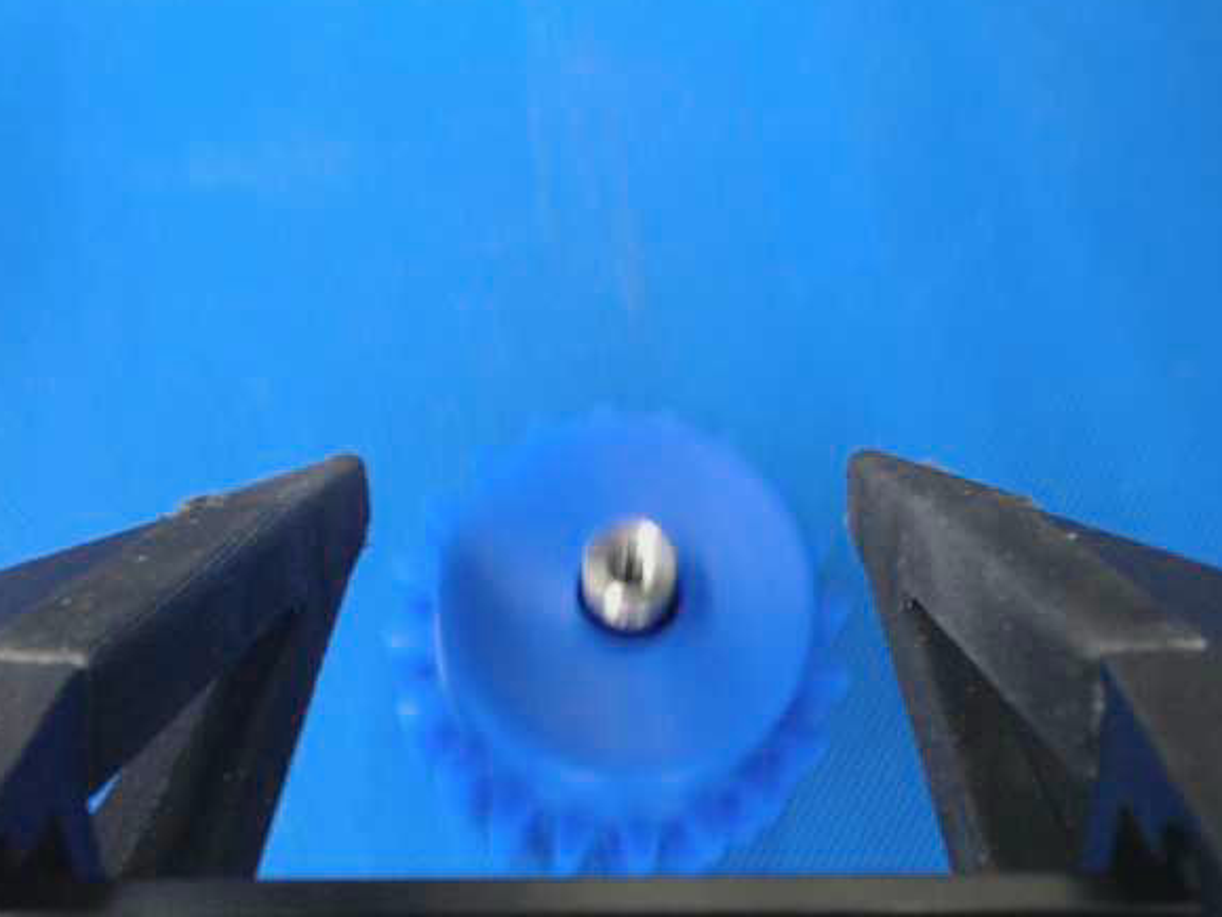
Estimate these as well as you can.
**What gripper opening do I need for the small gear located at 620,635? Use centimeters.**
roughly 6 cm

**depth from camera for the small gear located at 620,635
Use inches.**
roughly 7 in

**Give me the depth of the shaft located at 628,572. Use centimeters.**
roughly 17 cm

